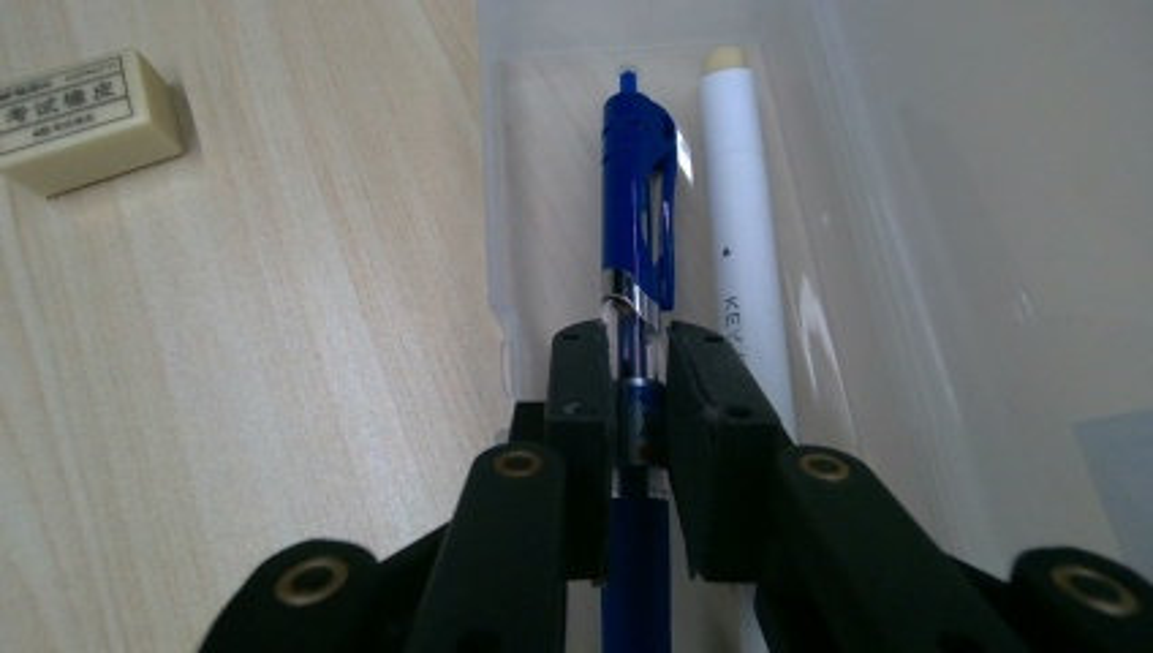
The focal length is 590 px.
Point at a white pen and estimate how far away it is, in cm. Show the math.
Location: (741, 205)
Endpoints: (714, 247), (774, 240)
Size in the image = √((774 − 714)² + (247 − 240)²) = 60 px
Real size ≈ 1.2 cm
Depth = focal length × real size ÷ size in the image = 590 × 1.2 ÷ 60 = 11.8 cm
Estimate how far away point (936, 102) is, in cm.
14.4
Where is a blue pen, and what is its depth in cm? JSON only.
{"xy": [640, 175], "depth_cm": 10.4}
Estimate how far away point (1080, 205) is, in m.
0.135
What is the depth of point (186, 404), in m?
0.118
